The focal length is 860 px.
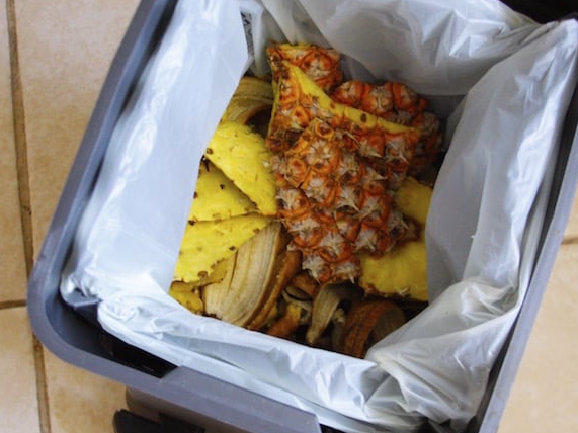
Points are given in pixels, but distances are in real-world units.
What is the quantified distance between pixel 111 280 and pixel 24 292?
1.04 ft

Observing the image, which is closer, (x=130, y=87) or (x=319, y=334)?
(x=130, y=87)

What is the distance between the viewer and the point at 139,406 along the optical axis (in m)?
0.68

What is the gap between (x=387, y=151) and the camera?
1.93 ft

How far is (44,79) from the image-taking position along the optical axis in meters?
0.78

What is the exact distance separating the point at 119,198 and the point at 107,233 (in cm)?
2

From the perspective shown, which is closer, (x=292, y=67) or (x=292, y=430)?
(x=292, y=430)

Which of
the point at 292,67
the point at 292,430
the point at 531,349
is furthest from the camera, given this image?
the point at 531,349

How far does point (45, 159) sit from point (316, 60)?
302mm

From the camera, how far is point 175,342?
484 mm

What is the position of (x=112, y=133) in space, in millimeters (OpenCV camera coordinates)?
(-93, -44, 451)

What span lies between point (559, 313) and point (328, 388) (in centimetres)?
37

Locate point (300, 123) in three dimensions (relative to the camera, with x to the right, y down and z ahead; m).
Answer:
(0.01, -0.06, 0.57)

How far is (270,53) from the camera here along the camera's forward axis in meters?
0.60

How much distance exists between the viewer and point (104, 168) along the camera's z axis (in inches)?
17.7

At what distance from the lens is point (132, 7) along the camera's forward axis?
2.61 ft

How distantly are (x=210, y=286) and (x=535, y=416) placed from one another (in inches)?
12.8

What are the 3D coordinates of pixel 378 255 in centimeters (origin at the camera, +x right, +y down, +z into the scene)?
(6, 3, 59)

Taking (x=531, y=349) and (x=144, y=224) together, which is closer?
(x=144, y=224)

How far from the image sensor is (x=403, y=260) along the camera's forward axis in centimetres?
60

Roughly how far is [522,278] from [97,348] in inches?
9.1

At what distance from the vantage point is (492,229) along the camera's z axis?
466 millimetres

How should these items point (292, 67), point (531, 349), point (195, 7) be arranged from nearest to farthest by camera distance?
point (195, 7) < point (292, 67) < point (531, 349)
